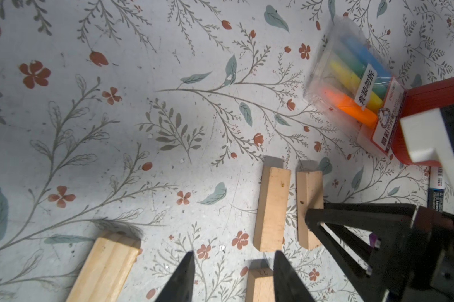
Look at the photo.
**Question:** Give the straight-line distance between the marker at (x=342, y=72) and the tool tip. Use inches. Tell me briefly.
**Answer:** 8.4 inches.

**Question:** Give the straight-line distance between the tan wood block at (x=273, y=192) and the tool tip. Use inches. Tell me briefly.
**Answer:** 3.7 inches.

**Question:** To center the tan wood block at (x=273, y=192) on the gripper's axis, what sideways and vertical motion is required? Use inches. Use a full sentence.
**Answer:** The gripper should go 1.5 inches to the right and 0.9 inches down.

